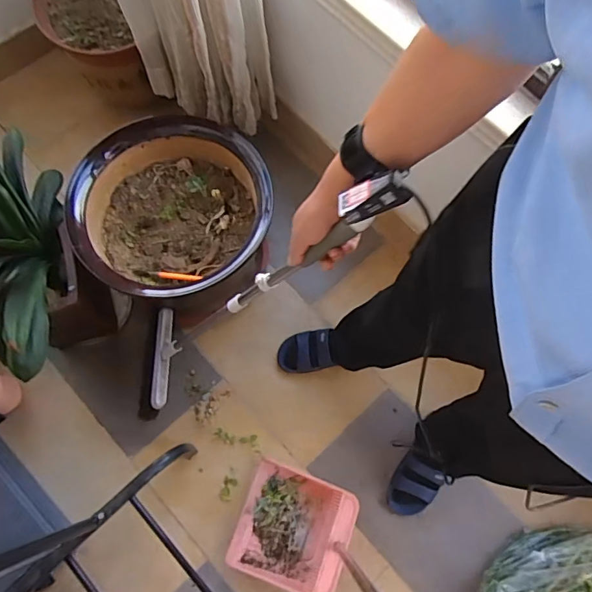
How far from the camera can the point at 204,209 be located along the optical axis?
114.3cm

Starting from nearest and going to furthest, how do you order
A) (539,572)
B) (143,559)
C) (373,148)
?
(373,148) → (539,572) → (143,559)

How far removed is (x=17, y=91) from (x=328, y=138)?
2.978ft

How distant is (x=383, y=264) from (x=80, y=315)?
0.772m

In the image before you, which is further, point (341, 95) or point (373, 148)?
point (341, 95)

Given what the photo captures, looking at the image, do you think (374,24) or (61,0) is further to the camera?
(61,0)

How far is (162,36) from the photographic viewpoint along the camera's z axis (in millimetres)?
1148

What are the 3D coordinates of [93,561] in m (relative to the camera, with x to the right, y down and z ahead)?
(-0.449, 0.592, 1.016)

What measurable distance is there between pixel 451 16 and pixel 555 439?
287mm

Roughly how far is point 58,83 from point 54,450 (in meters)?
1.032

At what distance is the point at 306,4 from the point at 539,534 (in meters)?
1.324

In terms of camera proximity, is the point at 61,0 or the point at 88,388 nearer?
the point at 88,388

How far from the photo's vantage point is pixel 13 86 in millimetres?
1406

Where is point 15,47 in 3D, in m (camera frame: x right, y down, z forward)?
(-0.792, -0.699, 1.383)

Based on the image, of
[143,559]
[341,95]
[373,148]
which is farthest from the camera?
[341,95]

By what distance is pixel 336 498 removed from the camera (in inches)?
41.57

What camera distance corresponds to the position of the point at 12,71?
4.631 feet

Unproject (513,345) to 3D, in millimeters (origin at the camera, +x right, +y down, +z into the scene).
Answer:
(153, 35, 324)

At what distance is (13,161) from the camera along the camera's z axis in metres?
1.008

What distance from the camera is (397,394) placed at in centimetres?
117.8

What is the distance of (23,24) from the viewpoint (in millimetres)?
1384

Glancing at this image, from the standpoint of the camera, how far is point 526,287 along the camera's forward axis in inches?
11.62

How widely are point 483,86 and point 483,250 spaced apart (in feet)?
0.421
